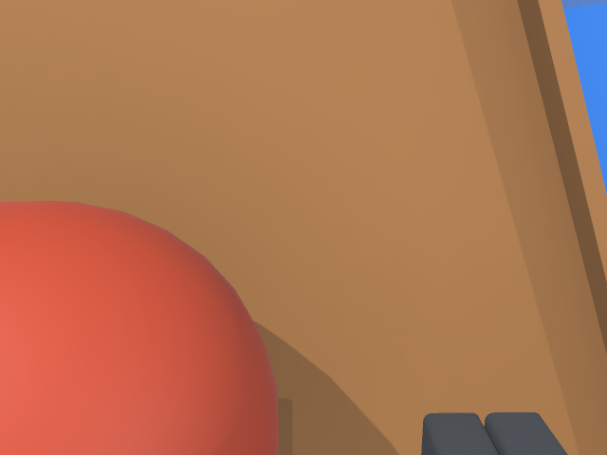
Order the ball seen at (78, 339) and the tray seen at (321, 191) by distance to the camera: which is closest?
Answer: ball
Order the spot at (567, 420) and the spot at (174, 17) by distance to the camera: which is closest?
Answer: spot at (174, 17)
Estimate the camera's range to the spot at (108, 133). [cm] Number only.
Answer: 10.4
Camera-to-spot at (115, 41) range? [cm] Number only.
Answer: 10.0
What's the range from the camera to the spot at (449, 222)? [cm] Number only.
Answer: 11.0
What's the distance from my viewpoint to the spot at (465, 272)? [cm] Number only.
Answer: 11.3
